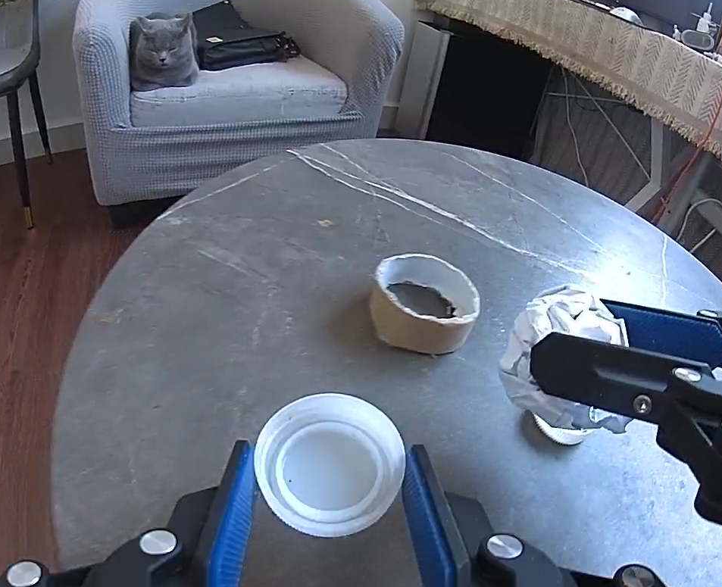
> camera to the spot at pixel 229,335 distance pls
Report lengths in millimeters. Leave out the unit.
191
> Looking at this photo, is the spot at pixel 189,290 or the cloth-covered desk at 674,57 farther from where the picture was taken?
cloth-covered desk at 674,57
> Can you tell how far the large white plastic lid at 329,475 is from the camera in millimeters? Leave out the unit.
119
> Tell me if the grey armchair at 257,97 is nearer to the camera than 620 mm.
No
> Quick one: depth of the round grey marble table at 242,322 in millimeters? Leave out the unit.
197
